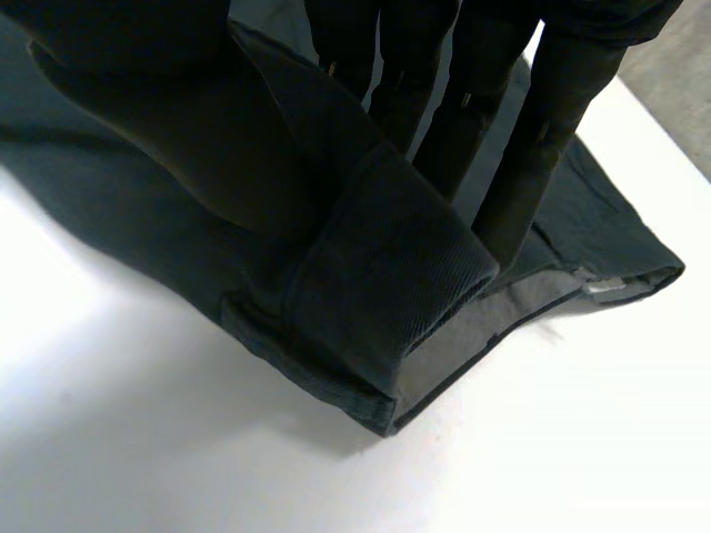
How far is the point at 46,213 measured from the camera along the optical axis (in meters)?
0.292

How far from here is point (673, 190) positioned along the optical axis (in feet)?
1.758

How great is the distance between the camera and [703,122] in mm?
561

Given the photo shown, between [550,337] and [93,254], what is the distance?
14.64 inches

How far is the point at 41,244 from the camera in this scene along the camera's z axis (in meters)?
0.286

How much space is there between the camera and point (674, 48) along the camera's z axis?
56.6cm

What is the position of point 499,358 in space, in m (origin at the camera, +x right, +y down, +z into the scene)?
(0.124, 0.080, 0.365)

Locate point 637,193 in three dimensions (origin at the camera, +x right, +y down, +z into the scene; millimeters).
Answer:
(334, -81, 508)

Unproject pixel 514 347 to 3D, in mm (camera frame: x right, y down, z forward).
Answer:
(140, 72, 374)

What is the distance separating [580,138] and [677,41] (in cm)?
21.2

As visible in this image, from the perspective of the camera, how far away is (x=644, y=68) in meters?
0.595

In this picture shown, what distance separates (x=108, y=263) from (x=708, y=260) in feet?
1.988

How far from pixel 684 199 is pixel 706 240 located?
0.057 metres

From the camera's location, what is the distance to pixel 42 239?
28.8cm

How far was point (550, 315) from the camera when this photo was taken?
1.304 ft

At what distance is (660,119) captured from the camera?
594mm
